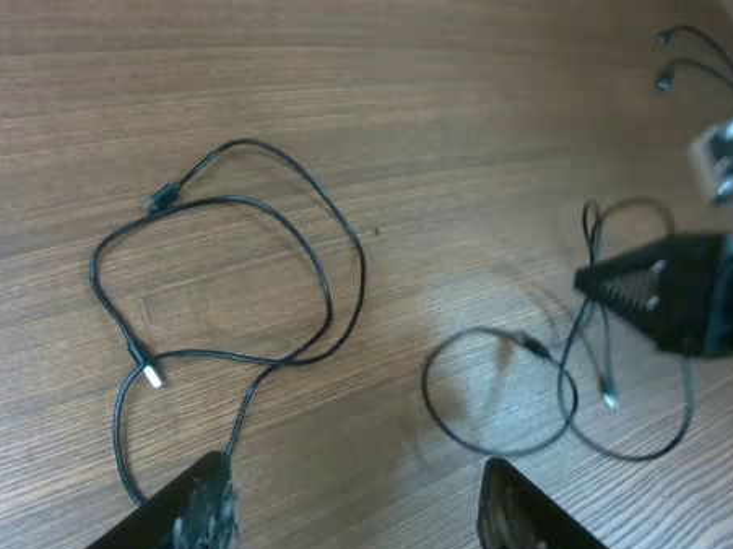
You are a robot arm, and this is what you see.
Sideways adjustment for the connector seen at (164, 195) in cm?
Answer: 13.2 to the left
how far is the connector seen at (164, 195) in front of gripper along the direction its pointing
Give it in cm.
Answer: 27.2
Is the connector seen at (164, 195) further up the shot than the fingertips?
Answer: yes
